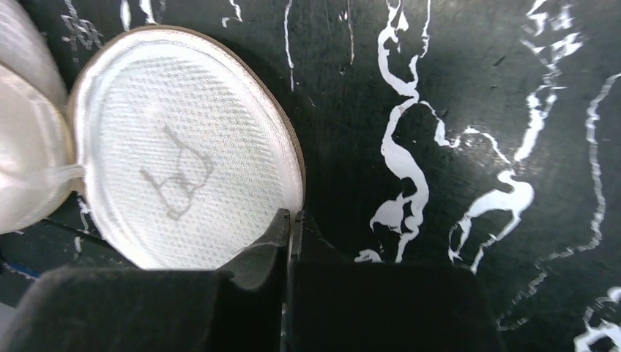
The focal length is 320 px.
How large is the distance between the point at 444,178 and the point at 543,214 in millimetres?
41

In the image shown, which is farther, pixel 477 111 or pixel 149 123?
pixel 149 123

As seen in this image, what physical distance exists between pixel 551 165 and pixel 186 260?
0.199m

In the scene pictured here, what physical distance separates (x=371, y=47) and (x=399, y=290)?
118mm

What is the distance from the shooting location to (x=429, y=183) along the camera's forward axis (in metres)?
0.141

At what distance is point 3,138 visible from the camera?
0.530 feet

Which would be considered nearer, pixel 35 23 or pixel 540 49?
pixel 540 49

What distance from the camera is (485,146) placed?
0.422ft

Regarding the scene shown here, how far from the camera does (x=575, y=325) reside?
0.467 feet

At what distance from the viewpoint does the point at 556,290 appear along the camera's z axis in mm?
139

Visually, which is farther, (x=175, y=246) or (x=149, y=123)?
(x=175, y=246)

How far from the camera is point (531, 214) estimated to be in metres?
0.132

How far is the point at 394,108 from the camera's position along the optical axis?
0.444 ft

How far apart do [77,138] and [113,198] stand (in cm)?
4.2

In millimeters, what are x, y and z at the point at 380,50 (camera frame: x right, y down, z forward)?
(28, -52, 129)

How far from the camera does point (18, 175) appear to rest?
0.562 ft

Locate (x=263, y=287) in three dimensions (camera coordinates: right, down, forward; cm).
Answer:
(-0.8, 1.7, 5.0)

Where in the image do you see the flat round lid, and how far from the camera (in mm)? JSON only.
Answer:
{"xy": [182, 146], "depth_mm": 174}
